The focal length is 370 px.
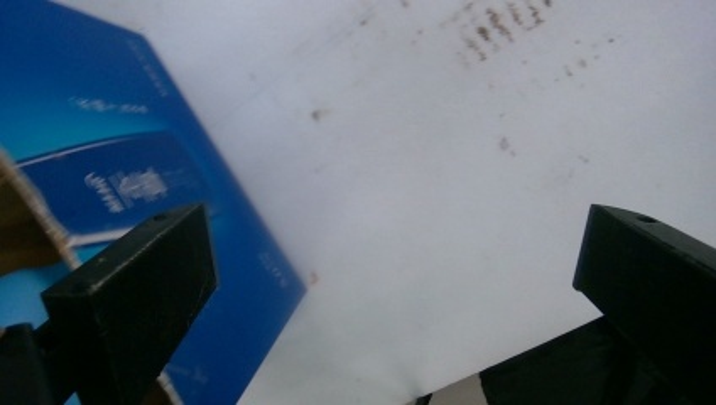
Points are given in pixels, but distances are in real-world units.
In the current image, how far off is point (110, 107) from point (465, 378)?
1.107 ft

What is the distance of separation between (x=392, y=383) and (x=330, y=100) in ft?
0.831

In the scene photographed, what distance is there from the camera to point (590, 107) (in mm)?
261

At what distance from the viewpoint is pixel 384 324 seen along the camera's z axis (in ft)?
1.046

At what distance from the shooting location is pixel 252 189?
305mm

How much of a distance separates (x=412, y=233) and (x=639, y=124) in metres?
0.180

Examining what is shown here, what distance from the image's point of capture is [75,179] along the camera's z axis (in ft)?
0.531

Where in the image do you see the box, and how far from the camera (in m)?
[127, 169], 0.195 m

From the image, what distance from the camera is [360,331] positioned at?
323 millimetres

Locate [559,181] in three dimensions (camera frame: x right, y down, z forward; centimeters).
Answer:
(15.2, -1.6, 27.5)

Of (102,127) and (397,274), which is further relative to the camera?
(397,274)

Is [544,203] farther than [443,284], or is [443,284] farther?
[443,284]

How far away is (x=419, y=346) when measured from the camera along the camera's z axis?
31.9 centimetres

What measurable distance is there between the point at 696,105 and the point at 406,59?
20.4 centimetres

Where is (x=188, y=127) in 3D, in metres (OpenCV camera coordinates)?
(-0.129, -0.057, 0.276)

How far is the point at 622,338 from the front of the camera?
1.347 ft

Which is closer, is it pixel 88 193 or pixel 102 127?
pixel 88 193

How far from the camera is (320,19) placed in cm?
26.9
